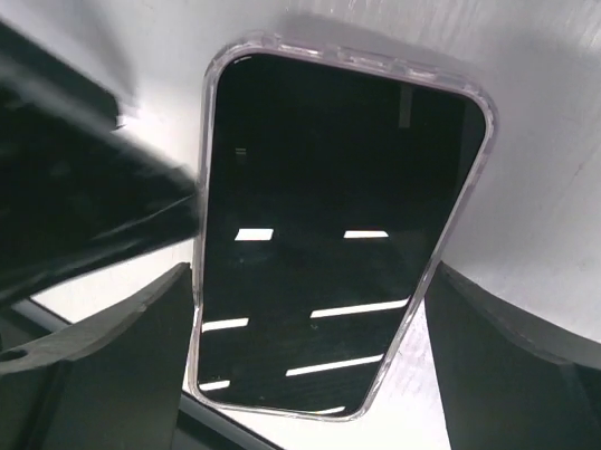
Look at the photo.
Input: How far is pixel (525,101) from where the picture was taken? Report lengths in mm. Answer in JSON.
Output: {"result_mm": 114}
Input: How far is pixel (248,64) from where the picture was taken? Report lengths in mm. Answer in JSON.
Output: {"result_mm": 103}
Input: How far is pixel (76,97) from where the picture was taken? Report lengths in mm. Answer in JSON.
Output: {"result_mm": 150}
Input: How far is pixel (114,419) from where the picture was taken? Report lengths in mm. Answer in JSON.
Output: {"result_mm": 84}
Input: How far is pixel (25,50) from where the picture was taken? Report lengths in mm. Answer in JSON.
Output: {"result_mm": 139}
Input: How far is pixel (265,412) from where the picture was taken? Report lengths in mm. Answer in JSON.
Output: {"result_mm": 181}
